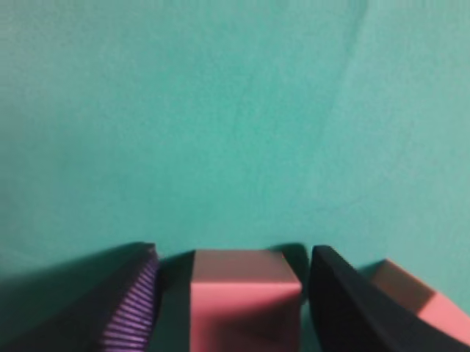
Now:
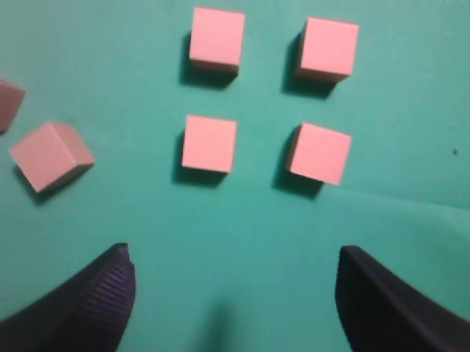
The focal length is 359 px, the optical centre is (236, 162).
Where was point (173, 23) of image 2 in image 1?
out of view
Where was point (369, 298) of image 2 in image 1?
on the gripper
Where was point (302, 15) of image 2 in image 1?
out of view
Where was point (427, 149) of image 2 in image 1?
out of view
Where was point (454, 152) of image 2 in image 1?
out of view
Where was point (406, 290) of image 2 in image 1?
on the gripper
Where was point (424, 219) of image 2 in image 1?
out of view
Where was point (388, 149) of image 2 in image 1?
out of view
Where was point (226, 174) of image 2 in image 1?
out of view
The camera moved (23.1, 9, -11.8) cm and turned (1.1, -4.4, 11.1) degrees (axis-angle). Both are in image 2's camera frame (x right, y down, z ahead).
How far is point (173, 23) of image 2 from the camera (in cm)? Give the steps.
Same point in image 1: out of view, so can't triangulate
Depth ≈ 24.6 cm
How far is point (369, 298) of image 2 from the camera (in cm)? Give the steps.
Same point in image 1: it moves with the camera, so can't triangulate
Depth ≈ 9.4 cm
